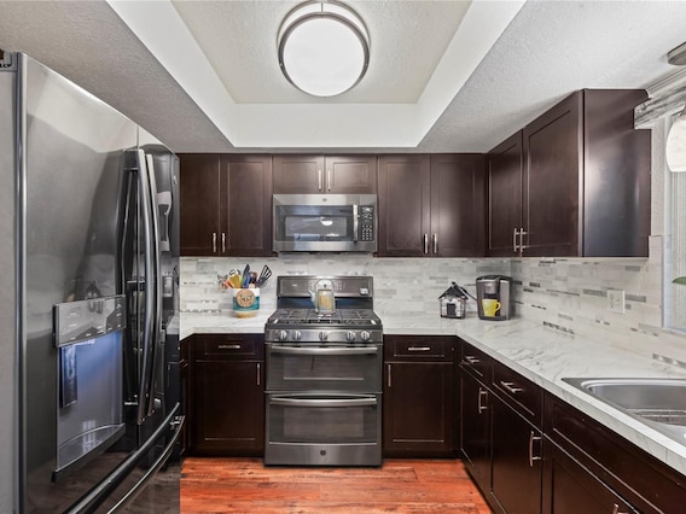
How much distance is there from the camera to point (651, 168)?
1.89 m

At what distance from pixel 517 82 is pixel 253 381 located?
90.3 inches

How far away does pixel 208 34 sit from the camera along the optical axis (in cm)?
196

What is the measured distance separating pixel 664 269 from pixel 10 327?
7.73 ft

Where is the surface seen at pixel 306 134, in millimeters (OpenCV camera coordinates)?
(-269, -888, 2950)

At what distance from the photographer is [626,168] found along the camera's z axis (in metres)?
1.90

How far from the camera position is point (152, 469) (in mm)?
1342

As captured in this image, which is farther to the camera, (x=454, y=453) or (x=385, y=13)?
(x=454, y=453)

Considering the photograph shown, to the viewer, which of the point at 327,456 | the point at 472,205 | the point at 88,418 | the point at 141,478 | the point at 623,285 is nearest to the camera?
the point at 88,418

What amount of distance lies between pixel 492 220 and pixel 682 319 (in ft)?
4.53

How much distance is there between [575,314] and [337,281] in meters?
1.66

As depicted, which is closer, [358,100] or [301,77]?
[301,77]

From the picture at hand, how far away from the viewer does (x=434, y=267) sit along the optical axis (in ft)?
11.1

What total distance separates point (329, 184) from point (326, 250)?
51cm

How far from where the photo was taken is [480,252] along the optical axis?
3140mm

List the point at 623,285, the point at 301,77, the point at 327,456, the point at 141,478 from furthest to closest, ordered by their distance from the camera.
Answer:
the point at 327,456, the point at 623,285, the point at 301,77, the point at 141,478

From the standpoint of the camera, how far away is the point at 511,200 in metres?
2.66

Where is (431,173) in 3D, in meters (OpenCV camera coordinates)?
(0.67, -0.64, 3.13)

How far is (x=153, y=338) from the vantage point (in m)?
1.27

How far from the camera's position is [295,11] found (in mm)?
1715

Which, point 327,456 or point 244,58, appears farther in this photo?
point 327,456

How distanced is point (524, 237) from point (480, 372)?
0.83 metres

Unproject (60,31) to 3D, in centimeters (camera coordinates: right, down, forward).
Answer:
(-99, -79, 140)
